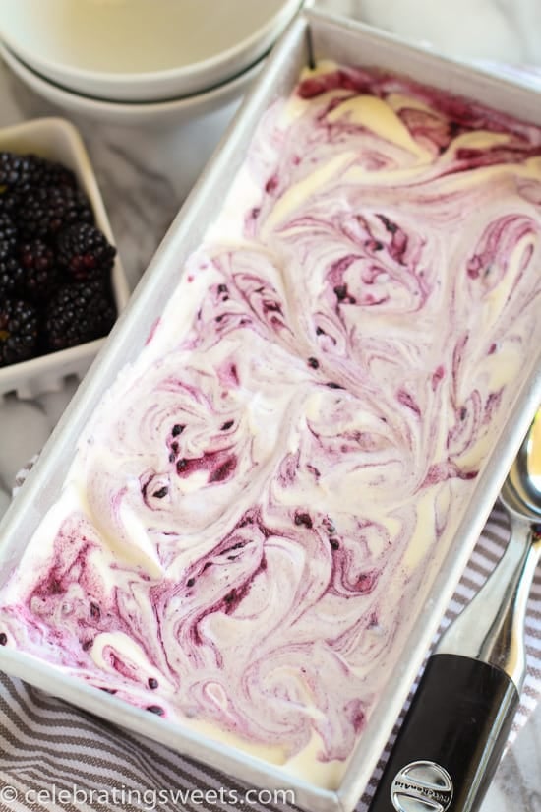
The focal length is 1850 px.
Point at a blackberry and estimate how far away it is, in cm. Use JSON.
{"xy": [51, 211], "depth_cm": 63.6}
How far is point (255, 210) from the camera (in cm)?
62.6
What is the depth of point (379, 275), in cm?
60.9
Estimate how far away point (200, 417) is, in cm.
58.9
